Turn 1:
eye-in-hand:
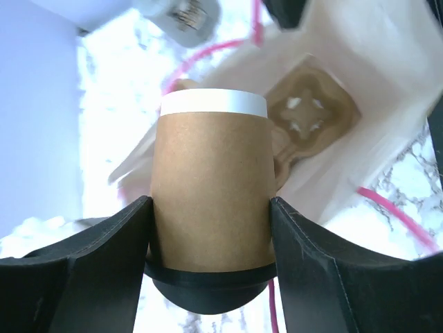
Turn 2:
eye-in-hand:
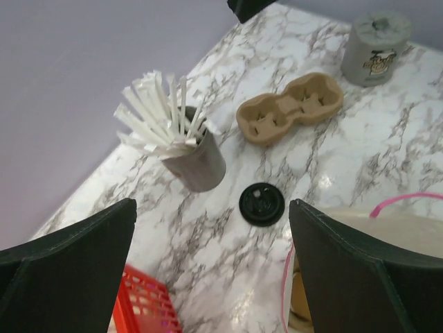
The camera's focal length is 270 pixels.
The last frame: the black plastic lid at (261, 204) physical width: 88 millimetres
